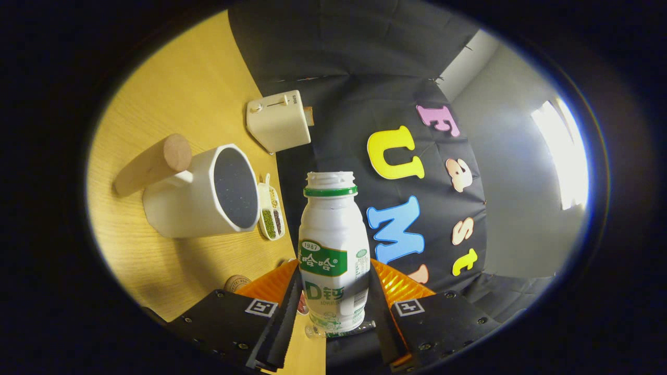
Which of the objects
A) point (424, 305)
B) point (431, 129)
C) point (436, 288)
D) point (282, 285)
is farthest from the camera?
point (431, 129)

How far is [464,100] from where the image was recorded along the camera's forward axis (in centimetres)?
121.5

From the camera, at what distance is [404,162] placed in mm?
882

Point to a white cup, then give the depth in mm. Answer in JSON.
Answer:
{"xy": [200, 195], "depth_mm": 106}

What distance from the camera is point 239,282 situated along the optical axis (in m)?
0.23

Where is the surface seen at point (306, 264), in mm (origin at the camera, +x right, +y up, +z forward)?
(-22, -57, 109)

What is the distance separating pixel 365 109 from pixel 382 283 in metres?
1.07

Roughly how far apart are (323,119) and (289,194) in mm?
521

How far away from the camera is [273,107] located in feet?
1.41

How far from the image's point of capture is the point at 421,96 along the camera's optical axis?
0.97 metres

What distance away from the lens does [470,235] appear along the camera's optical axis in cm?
83.5

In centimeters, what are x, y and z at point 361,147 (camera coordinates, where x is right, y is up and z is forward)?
(13.0, 29.2, 88.4)

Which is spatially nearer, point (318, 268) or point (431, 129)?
point (318, 268)

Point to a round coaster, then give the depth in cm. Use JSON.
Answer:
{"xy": [236, 284], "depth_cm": 21.4}

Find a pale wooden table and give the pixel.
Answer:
(171,99)

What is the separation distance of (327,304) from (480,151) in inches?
67.01

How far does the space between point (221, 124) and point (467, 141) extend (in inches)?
56.50

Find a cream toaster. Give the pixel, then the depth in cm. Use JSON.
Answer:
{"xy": [279, 122], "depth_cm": 44.0}

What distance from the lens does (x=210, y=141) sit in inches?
10.82

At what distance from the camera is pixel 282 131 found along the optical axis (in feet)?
1.62

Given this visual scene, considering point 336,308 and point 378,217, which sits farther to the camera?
point 378,217
